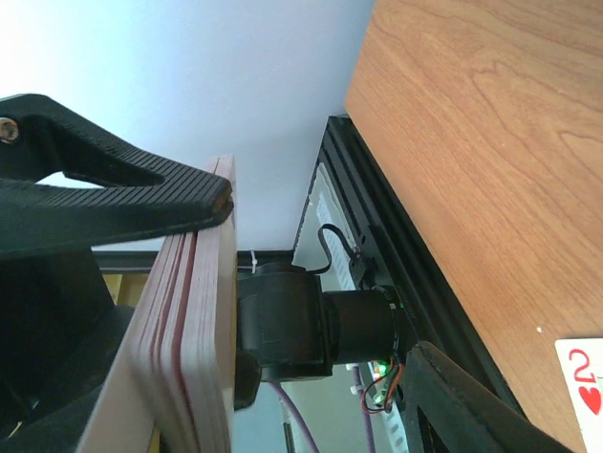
Input: does pixel (139, 135) sit further than 75 cm away from the lens
Yes or no?
Output: No.
Input: does pixel (146, 291) sit further than 3 cm away from the lens
Yes or no?
Output: Yes.
Input: does pixel (556, 160) sit further than 40 cm away from the lens
Yes or no?
Output: No.
Input: does pixel (479, 265) sit further than 10 cm away from the lens
Yes or no?
Output: Yes.
Input: does pixel (243, 287) sit further than 14 cm away from the lens
Yes or no?
Output: Yes.
Input: does pixel (244, 133) sit further than 100 cm away from the lens
Yes or no?
Output: No.
Input: How much is the distance from pixel (139, 135) to pixel (146, 291)?
Output: About 49.0 cm.
